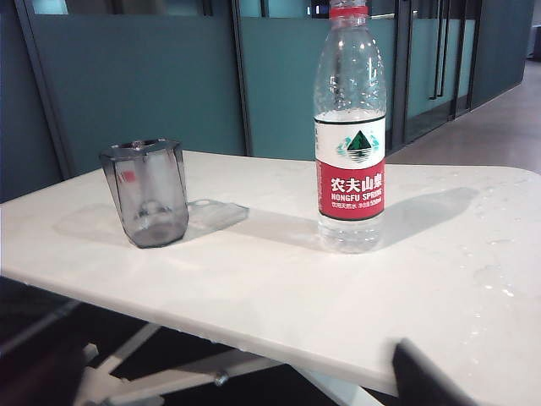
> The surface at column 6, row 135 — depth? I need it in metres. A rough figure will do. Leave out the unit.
1.31
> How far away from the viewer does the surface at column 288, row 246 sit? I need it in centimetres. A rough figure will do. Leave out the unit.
40
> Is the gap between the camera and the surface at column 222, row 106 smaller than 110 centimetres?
no
